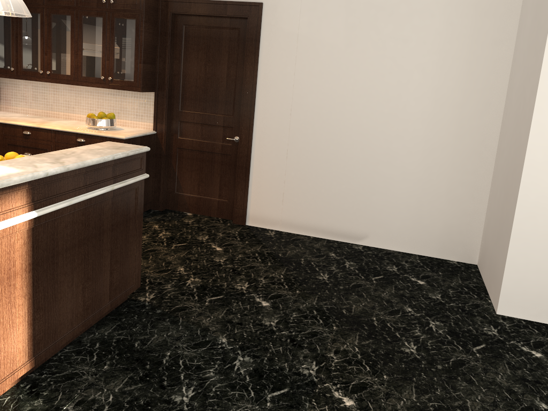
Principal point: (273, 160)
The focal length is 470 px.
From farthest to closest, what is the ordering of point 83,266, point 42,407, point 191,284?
1. point 191,284
2. point 83,266
3. point 42,407

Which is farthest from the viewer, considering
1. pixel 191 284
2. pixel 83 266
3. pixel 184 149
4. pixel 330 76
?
pixel 184 149

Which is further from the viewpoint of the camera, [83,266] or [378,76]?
[378,76]

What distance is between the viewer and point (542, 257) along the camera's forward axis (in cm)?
343

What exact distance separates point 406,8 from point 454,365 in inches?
121

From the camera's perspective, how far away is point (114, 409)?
7.41 ft

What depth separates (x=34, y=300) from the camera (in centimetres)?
233

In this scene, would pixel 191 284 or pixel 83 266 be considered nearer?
pixel 83 266

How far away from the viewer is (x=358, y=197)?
4777 millimetres

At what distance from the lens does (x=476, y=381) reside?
2725 millimetres

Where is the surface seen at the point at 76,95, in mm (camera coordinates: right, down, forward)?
(-2295, -758, 5483)

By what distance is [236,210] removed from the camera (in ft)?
16.8

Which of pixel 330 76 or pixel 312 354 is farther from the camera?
pixel 330 76

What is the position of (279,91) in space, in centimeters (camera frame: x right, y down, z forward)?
(6, -71, 483)

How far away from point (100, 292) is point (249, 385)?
1.06 metres

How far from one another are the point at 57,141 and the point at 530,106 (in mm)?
4382

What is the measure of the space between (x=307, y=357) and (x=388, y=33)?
302 centimetres

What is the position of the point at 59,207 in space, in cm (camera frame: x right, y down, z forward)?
(-108, 23, 237)

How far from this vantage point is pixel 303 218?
4.97 m

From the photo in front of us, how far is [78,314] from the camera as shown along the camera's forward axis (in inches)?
106

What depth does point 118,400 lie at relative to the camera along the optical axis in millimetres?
2323

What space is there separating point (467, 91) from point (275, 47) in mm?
1883

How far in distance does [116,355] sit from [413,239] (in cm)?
306
